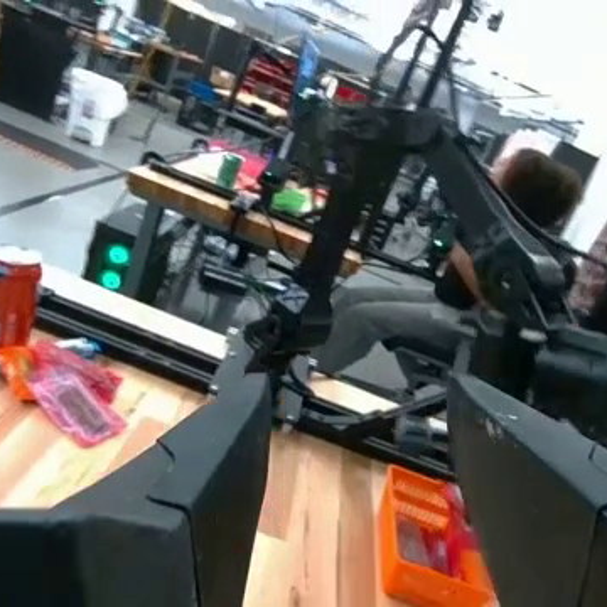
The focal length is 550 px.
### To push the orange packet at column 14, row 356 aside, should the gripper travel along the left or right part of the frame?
Left

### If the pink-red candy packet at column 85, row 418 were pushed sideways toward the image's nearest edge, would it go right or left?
Left

